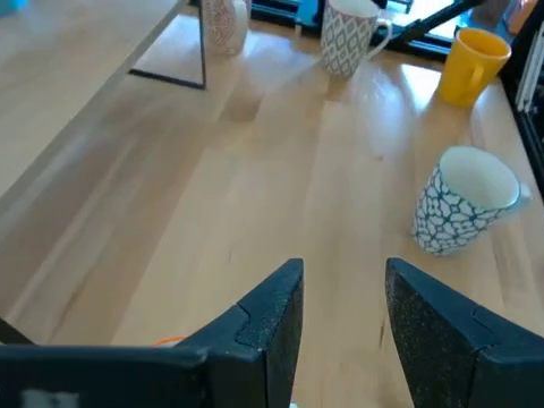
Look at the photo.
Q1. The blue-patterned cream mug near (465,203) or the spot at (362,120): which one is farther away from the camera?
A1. spot at (362,120)

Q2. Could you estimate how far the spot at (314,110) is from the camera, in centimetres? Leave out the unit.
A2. 55.8

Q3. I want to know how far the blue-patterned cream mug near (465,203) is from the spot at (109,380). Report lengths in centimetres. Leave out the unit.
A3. 35.2

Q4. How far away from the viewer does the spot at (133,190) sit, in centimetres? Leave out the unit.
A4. 43.3

